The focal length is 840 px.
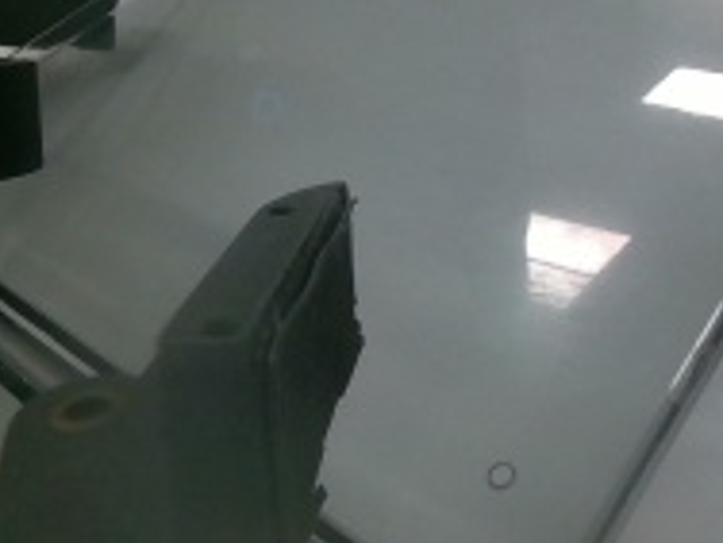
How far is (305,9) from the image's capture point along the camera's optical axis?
204 millimetres

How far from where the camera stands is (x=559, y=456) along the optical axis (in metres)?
0.104

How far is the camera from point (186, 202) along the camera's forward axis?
7.51 inches

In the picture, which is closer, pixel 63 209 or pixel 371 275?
pixel 371 275

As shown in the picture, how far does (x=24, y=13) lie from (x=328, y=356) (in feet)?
0.577

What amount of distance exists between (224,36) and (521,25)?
8.5 cm

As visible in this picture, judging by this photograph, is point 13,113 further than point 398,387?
Yes

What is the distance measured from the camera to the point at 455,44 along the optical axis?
170 mm

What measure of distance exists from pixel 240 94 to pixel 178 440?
142 mm

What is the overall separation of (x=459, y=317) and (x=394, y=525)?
3.4 cm

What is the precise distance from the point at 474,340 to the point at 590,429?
1.03 inches

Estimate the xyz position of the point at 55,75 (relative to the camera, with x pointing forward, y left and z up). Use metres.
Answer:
(0.231, 0.079, 0.052)

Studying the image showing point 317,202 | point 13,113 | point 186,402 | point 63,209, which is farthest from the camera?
point 63,209

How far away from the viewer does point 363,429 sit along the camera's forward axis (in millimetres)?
126

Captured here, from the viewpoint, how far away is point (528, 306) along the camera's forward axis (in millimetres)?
123

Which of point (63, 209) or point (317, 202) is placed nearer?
point (317, 202)

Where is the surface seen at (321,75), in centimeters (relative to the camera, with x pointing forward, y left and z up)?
(18.9, 0.9, 4.4)

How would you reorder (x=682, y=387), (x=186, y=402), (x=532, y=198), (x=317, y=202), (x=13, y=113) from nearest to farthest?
(x=186, y=402), (x=317, y=202), (x=682, y=387), (x=532, y=198), (x=13, y=113)

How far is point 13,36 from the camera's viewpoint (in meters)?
0.226

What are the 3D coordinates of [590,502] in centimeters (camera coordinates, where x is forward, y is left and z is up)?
(10.2, -2.8, -2.8)

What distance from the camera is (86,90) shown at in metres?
0.235

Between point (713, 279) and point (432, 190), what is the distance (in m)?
0.062

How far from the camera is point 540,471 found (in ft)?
0.342
